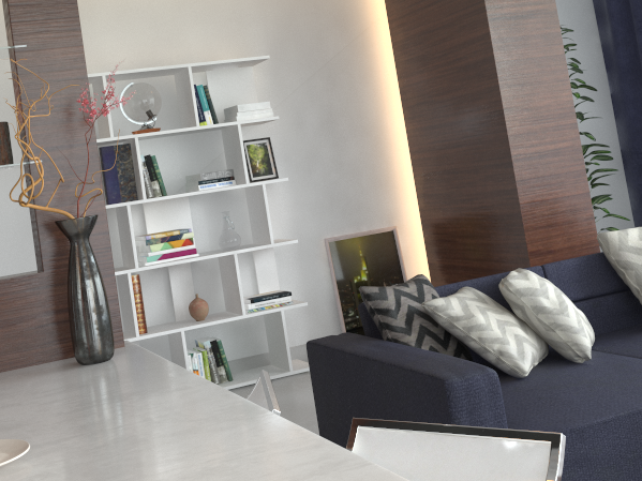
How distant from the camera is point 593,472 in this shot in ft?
9.46

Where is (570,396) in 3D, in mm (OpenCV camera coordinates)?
(761, 469, 3080)

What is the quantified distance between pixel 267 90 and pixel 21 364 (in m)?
3.65

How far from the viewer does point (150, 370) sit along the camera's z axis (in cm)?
206

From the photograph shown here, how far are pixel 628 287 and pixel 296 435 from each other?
2.98 m

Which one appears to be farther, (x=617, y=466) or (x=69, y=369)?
(x=617, y=466)

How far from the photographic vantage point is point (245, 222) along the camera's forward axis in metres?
5.68

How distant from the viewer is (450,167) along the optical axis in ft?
18.4

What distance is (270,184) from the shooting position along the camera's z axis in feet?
18.8

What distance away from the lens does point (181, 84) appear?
5.36 meters

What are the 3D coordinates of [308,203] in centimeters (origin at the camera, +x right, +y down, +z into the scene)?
(-8, -23, 584)

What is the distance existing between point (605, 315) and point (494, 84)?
1.54 metres

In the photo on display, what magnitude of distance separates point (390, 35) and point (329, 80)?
49cm

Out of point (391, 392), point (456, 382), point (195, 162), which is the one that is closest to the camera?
point (456, 382)

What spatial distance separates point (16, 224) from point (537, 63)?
2.97 metres

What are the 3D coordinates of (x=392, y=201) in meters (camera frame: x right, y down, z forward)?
(0.45, -0.25, 6.08)

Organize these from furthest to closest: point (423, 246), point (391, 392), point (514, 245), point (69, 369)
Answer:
point (423, 246), point (514, 245), point (391, 392), point (69, 369)

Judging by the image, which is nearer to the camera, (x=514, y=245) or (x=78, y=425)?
(x=78, y=425)

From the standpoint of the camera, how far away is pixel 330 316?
5908mm

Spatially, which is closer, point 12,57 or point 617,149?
point 12,57

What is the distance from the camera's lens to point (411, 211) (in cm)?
613

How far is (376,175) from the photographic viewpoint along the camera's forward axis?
6035mm

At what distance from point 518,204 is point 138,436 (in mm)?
3824
